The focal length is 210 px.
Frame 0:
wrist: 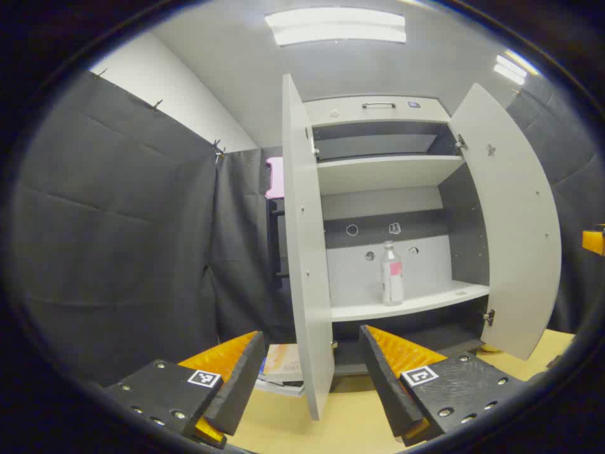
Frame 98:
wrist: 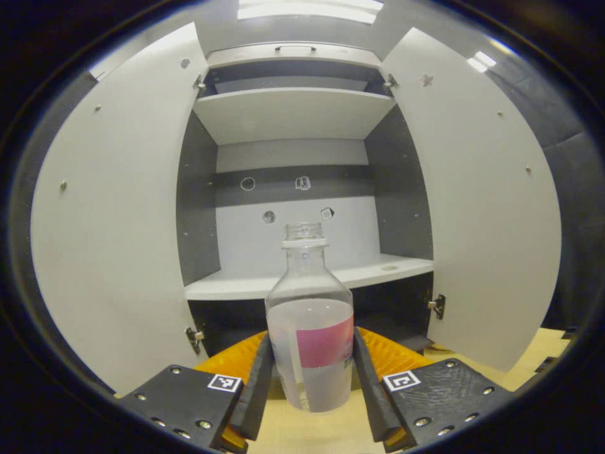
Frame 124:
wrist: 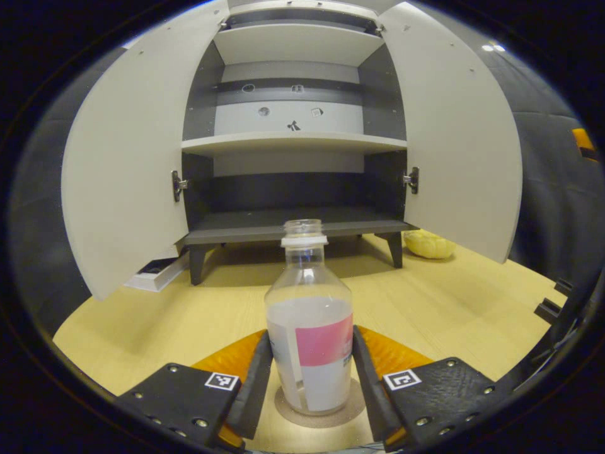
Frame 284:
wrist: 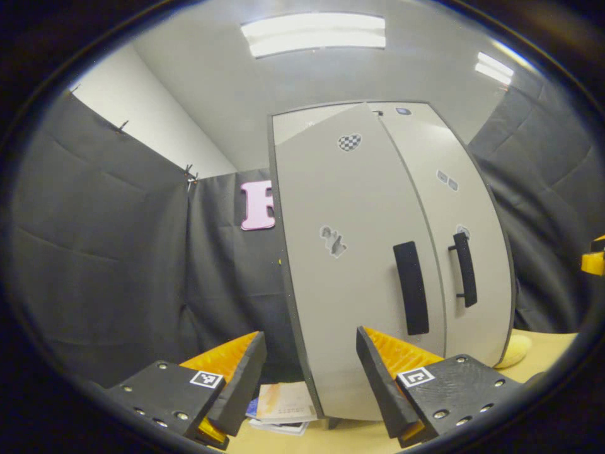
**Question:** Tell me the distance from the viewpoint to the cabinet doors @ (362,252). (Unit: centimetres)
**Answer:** 32.7

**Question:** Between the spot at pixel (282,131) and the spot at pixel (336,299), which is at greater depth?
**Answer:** spot at pixel (282,131)

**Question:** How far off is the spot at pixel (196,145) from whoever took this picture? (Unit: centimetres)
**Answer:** 186.2

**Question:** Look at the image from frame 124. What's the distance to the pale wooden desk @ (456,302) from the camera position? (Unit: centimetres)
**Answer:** 28.5

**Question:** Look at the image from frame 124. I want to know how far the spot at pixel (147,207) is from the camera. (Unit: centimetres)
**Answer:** 22.2

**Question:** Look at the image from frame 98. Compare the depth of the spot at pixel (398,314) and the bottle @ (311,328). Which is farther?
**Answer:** spot at pixel (398,314)

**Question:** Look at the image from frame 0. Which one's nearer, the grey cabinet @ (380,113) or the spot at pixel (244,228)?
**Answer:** grey cabinet @ (380,113)

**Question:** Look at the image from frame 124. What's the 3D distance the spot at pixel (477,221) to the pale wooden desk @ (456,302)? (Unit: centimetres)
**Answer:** 19.9

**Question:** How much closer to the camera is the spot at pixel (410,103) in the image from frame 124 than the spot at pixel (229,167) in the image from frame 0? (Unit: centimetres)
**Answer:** 90.9

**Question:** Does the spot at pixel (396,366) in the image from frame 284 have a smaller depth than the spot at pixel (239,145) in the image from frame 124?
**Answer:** Yes.

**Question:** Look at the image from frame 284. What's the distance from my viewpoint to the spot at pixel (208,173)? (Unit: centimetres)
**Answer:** 204.9

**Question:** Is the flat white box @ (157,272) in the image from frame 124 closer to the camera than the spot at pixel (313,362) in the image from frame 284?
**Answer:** No.

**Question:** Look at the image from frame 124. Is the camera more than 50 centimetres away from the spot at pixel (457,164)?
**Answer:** No.

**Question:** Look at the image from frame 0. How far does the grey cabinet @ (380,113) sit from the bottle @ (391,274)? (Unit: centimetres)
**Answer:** 55.7

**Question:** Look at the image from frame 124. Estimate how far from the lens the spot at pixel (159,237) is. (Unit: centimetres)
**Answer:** 25.4

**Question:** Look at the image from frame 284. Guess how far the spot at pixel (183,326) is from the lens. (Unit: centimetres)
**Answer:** 73.2

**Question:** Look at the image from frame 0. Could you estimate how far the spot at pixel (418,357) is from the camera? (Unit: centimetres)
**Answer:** 8.2

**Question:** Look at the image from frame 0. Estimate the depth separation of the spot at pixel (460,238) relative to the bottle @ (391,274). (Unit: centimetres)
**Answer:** 8.2

